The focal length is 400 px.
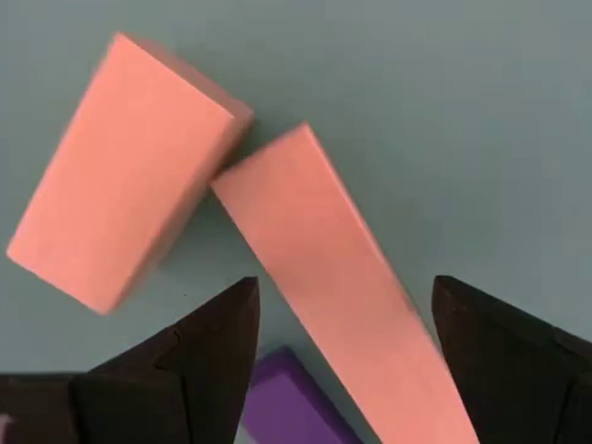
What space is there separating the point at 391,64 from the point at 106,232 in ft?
0.265

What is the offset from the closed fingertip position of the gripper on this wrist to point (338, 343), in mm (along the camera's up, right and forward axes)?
(-15, -1, 1)

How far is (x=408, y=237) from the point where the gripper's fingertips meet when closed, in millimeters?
26

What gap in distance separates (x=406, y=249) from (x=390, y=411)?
1.89 inches

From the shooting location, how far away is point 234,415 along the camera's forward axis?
8.2 centimetres

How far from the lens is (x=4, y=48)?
4.25 inches

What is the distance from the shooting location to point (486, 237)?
115 mm

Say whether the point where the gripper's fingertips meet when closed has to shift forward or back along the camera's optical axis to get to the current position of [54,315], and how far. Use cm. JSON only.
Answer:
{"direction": "forward", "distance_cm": 2.3}

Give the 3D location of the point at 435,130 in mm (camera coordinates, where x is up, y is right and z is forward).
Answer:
(25, 38, 107)

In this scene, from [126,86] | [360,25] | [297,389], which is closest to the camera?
[126,86]

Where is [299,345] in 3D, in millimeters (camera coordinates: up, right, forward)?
(-40, 1, 129)

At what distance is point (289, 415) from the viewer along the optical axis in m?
0.124

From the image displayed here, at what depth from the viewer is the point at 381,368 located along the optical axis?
11.2 centimetres

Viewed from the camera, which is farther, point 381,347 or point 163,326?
point 163,326

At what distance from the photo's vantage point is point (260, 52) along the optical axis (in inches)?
4.10

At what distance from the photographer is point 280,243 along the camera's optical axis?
102mm

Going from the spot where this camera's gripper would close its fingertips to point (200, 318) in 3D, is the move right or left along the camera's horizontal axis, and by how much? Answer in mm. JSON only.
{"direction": "left", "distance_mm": 32}

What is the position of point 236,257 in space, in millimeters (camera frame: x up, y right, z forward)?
(-11, -18, 122)

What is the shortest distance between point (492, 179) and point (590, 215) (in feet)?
0.102

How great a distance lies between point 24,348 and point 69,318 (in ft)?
0.071

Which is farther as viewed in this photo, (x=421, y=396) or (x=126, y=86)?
(x=421, y=396)

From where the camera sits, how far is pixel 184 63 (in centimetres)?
9.9

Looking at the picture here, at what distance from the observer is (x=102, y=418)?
3.9cm

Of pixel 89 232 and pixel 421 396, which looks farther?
pixel 421 396

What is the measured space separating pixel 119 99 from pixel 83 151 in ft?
0.044

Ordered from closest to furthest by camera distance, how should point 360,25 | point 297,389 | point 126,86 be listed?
point 126,86
point 360,25
point 297,389
